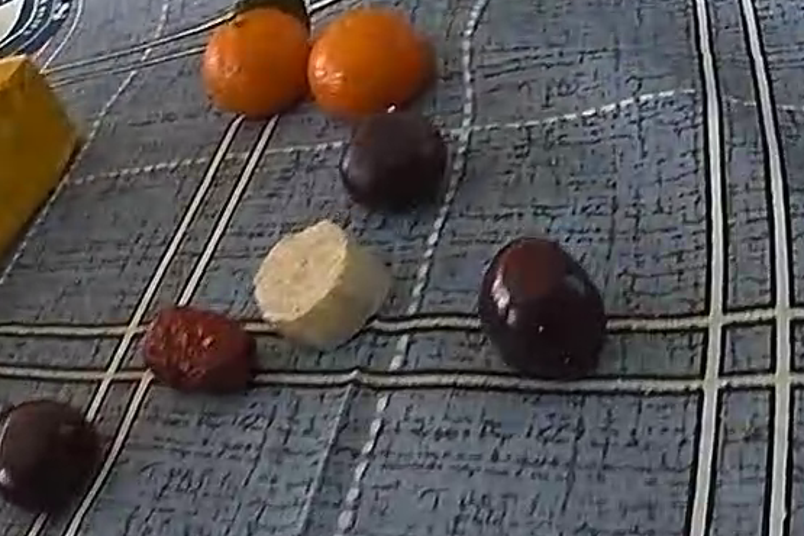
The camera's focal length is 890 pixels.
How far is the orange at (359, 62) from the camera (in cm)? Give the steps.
Real size ≈ 3.7 cm
Endpoints: (308, 71), (432, 51)
Size in the image = √((432 − 308)² + (71 − 51)²) = 126 px
Depth = focal length × real size / size in the image = 890 × 3.7 / 126 = 26.1 cm
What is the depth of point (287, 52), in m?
0.272
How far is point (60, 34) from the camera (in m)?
0.412
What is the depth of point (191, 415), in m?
0.215
